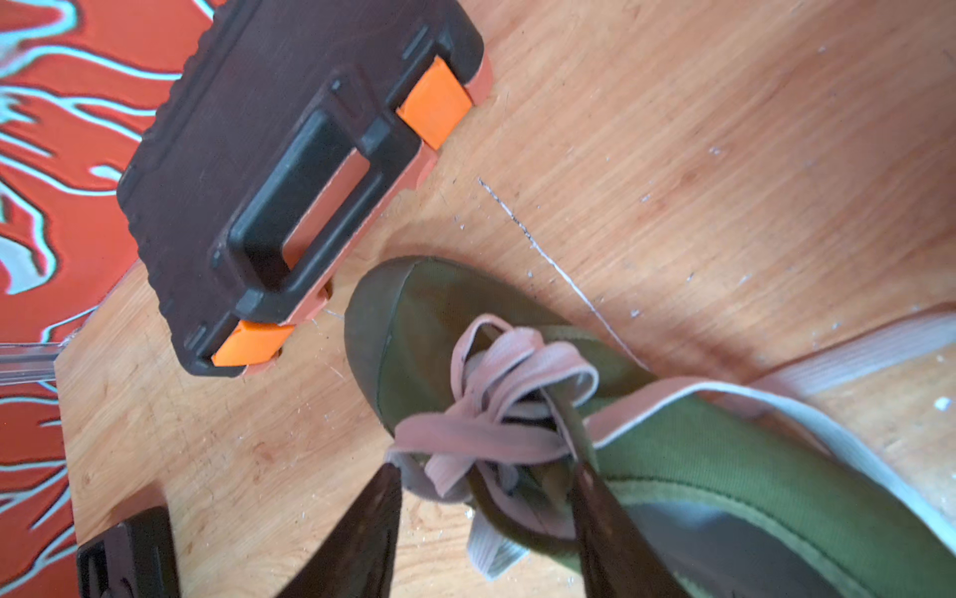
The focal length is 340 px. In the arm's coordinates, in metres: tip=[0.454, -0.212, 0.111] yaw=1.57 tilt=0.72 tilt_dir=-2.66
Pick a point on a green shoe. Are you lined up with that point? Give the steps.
Green shoe: at (861, 544)
Spot straight below the gripper: (550, 415)
Gap right in the picture ≈ 0.096 m
Gap up in the picture ≈ -0.018 m
Picture right, in the arm's axes = (cos(yaw), sin(yaw)) = (cos(1.57), sin(1.57)) = (0.001, 1.000)
Picture up, in the arm's axes = (-sin(yaw), cos(yaw)) = (-1.000, 0.001)
Move = gap right × picture right + gap up × picture up = 0.096 × (0.001, 1.000) + (-0.018) × (-1.000, 0.001) = (0.018, 0.096) m
Target = tip + move = (0.454, -0.212) + (0.018, 0.096) = (0.472, -0.116) m
Distance to move = √(0.018² + 0.096²) = 0.098 m
Lined up (within 0.02 m)? 0.098 ≥ 0.02, so no
